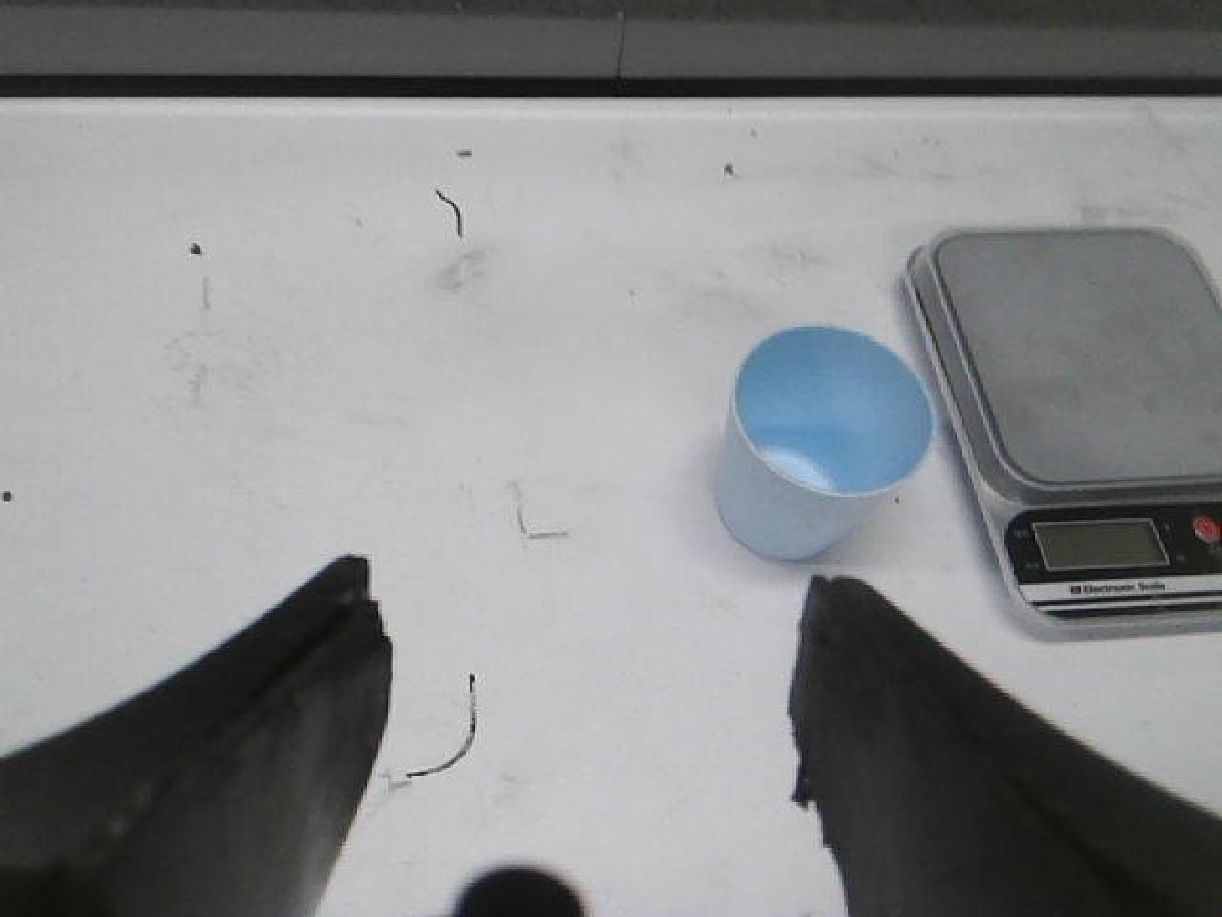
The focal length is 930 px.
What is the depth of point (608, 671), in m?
0.370
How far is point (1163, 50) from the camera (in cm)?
57.5
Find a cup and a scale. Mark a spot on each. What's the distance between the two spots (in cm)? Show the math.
Cup: pixel (829, 425), depth: about 40.8 cm
Scale: pixel (1075, 339), depth: about 43.0 cm
Difference in the image plane: about 12.3 cm
Depth difference = 43.0 - 40.8 = 2.2 cm
Distance = sqrt(difference in the image plane^2 + depth difference^2) = sqrt(12.3^2 + 2.2^2) = 12.5 cm
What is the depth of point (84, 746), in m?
0.072
